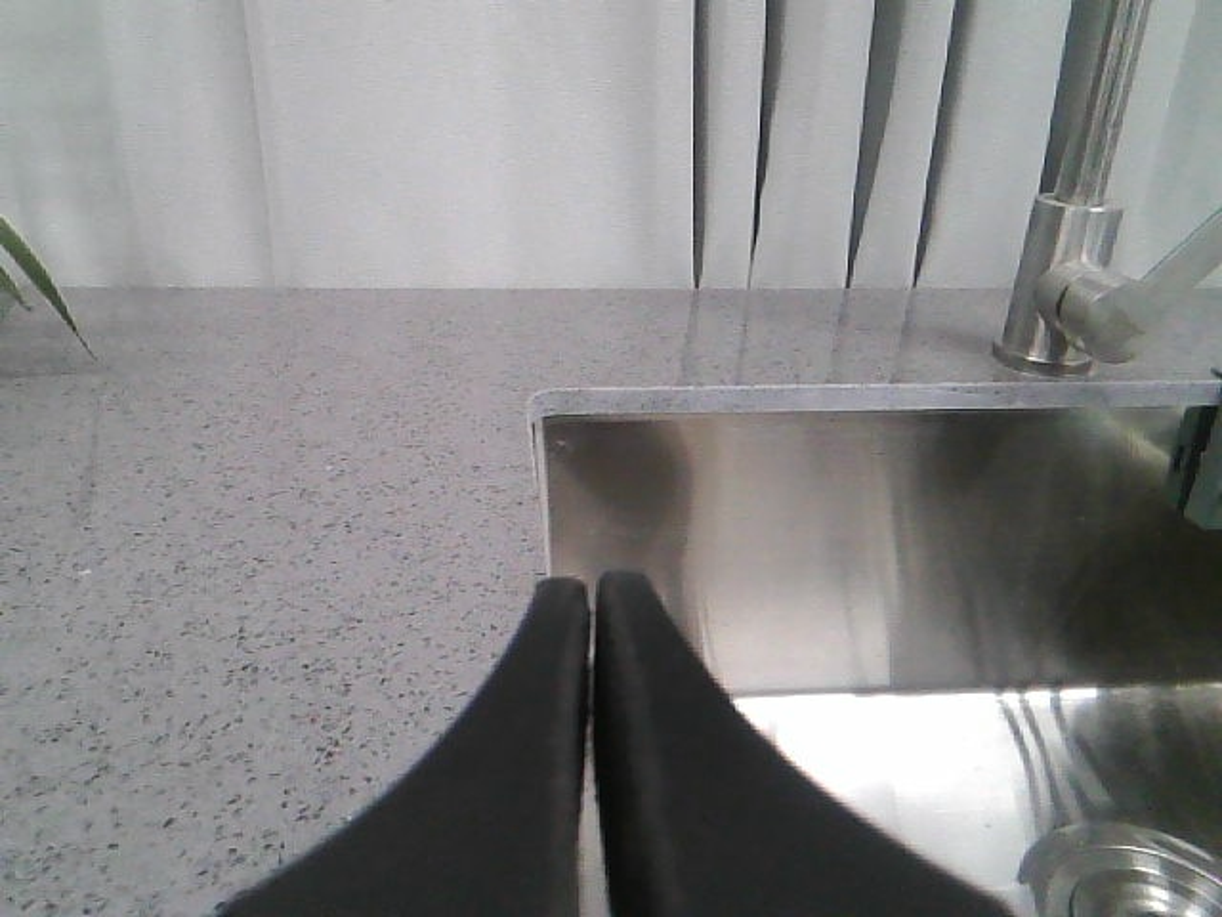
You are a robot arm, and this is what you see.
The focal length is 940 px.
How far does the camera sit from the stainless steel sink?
22.2 in
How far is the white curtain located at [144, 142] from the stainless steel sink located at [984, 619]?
22.7 in
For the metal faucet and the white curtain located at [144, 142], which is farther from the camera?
The white curtain
